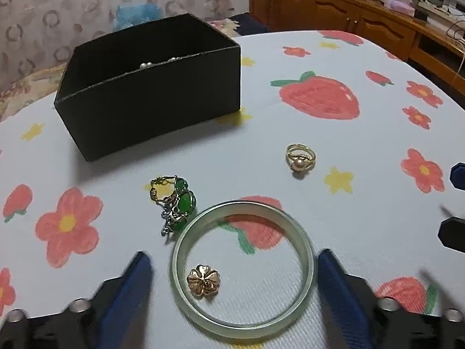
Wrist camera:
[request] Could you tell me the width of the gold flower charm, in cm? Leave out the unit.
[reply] 1.6
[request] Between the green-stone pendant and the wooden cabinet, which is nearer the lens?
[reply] green-stone pendant
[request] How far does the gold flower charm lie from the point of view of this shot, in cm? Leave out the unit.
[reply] 11.3
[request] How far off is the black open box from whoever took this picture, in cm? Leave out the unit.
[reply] 14.7
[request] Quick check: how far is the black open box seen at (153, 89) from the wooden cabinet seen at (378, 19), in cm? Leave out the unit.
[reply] 136.6
